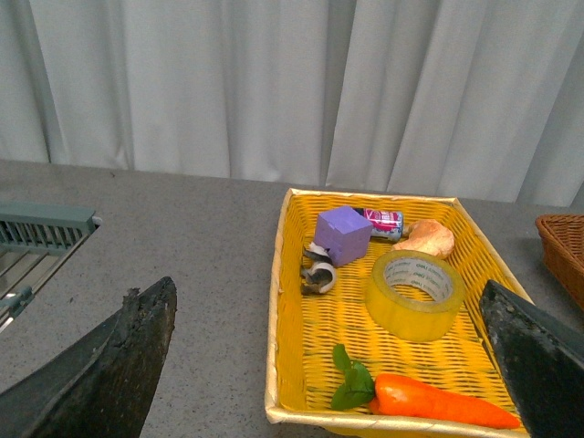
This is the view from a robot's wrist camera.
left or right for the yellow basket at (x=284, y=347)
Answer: Left
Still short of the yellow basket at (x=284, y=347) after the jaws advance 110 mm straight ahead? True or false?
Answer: True
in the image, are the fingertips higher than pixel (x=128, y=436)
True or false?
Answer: True
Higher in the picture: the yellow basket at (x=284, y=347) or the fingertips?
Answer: The fingertips
